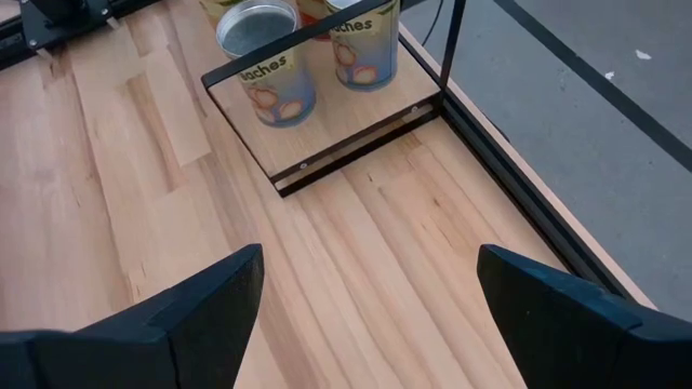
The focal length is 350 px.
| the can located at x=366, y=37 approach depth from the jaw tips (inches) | 9.5 |
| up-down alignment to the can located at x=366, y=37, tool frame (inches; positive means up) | 3.1 |
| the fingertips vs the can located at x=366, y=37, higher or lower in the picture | lower |
